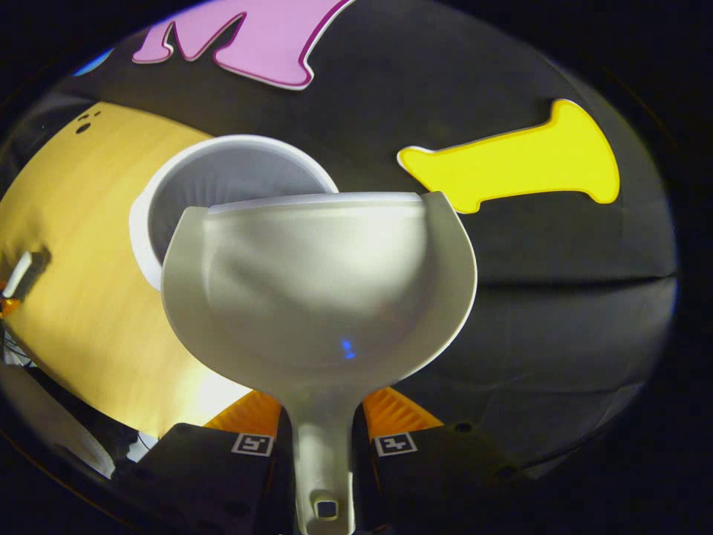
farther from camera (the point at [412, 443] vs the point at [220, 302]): the point at [220, 302]
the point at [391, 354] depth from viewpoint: 145 millimeters
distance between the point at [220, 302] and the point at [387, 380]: 128 millimeters
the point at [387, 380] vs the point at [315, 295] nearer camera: the point at [387, 380]
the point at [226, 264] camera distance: 158 millimeters
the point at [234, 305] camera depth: 151 millimeters
